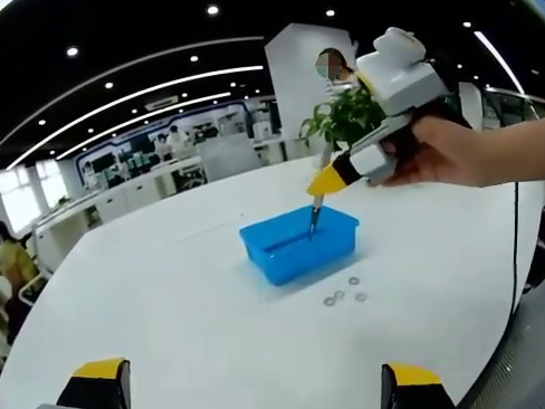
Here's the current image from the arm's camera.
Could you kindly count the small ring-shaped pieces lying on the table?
There are four.

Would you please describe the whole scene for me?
A hand holds a white, black and yellow device with a thin tool pointing into a blue plastic bin on a white table. Some small grey rings lie near the bin, and a leafy green plant stands behind it. The background is an office-like room with a dark ceiling, strip lights, desks and a few people.

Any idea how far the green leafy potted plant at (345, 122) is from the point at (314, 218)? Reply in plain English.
Around 0.544 m, point to point.

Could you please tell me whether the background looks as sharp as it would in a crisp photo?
No, the background looks rather soft and lacks fine detail.

